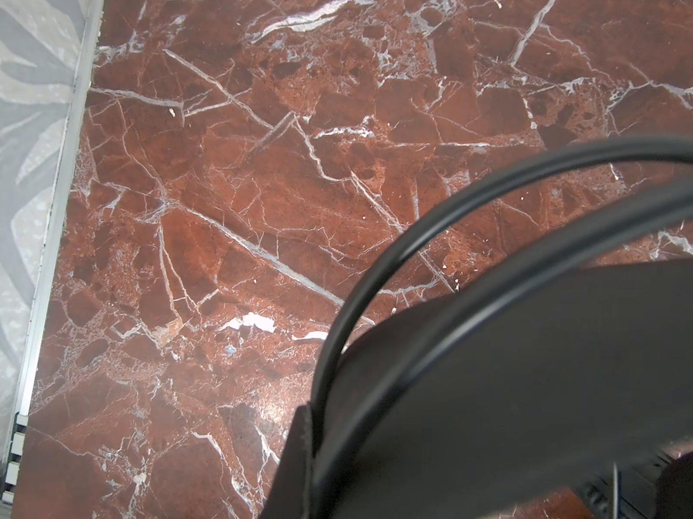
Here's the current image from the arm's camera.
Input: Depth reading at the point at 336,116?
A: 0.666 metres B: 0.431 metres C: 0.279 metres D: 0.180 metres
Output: C
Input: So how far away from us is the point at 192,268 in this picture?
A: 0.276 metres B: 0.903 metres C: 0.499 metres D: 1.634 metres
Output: A
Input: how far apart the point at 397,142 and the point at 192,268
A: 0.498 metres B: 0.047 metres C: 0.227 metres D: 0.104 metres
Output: C
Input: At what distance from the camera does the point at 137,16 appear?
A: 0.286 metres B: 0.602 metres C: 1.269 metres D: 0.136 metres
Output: A
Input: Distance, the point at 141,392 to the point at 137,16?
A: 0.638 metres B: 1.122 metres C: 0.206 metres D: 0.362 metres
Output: D
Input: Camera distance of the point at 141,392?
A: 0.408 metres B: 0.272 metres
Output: B
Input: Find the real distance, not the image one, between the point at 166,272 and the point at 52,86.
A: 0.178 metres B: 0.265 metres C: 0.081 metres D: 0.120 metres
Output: B
